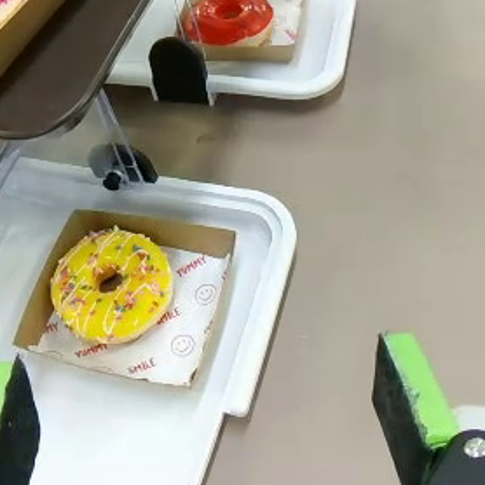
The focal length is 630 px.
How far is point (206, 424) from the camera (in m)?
0.401
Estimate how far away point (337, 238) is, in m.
0.498
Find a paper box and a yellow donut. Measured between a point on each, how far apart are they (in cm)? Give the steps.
Paper box: pixel (166, 355), depth: about 45.1 cm
Yellow donut: pixel (112, 281), depth: about 47.5 cm
Difference across the image: about 6.6 cm
Depth difference = 47.5 - 45.1 = 2.4 cm
Total distance = sqrt(difference across the image^2 + depth difference^2) = sqrt(6.6^2 + 2.4^2) = 7.0 cm
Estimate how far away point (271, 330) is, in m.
0.434
